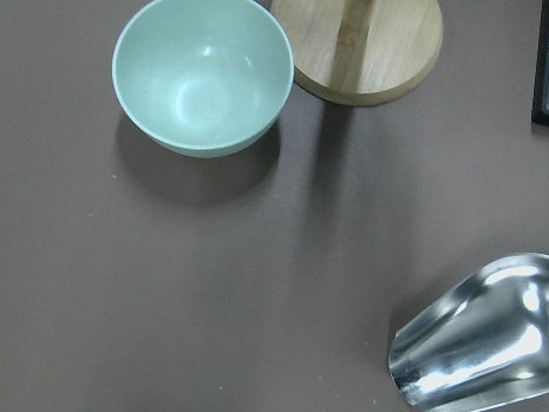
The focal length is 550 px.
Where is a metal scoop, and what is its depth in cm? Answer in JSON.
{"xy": [512, 334], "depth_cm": 39.2}
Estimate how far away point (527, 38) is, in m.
0.476
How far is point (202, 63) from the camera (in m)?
0.451
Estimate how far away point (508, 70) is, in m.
0.469
